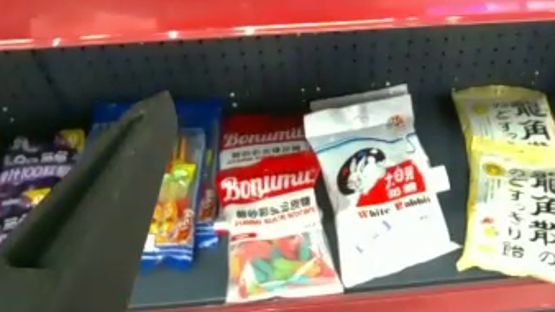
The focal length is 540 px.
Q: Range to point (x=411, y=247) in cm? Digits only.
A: 60.6
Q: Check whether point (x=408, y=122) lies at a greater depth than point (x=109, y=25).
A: yes
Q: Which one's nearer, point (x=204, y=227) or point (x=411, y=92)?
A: point (x=204, y=227)
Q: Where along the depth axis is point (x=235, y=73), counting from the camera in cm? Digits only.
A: 73.2
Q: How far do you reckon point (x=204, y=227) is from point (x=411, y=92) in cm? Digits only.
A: 34.3
